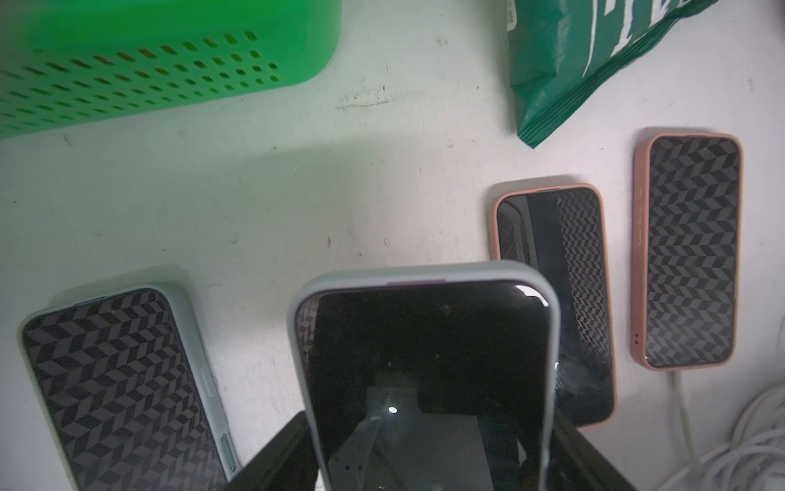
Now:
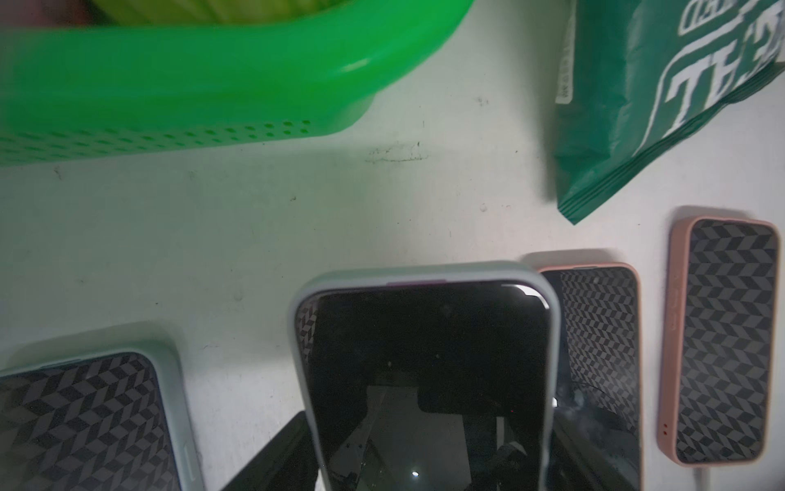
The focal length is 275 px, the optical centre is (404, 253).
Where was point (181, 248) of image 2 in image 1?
[179, 199]
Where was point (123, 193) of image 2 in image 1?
[123, 154]
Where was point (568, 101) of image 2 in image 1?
[514, 25]
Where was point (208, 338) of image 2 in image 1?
[211, 278]
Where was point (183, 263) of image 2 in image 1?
[183, 213]
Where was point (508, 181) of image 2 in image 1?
[471, 117]
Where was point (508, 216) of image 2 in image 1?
[473, 149]
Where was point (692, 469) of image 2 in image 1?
[665, 373]
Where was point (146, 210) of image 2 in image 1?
[145, 168]
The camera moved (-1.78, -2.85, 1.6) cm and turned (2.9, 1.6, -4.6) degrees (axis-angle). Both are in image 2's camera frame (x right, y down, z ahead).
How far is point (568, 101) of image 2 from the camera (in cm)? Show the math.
In image 1: (514, 25)
Lens distortion: small, but non-square pixels can throw off triangulation
Estimated depth ≈ 13.3 cm
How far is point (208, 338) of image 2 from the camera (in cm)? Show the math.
In image 1: (211, 278)
Lens distortion: small
With the camera's turn undone = (211, 278) rotated by (-2.9, -1.6, 4.6) degrees = (196, 276)
Disparity in y = 276 - 338 = -62 px
Pixels from centre = 276 - 253 = 23 px
Depth = (focal length * move down - pixels from centre * move ahead) / disparity = (275 * (-2.85) - 23 * 1.6) / (-62) = (-783.75 - 36.8) / (-62) = -820.55 / (-62) = 13.2 cm
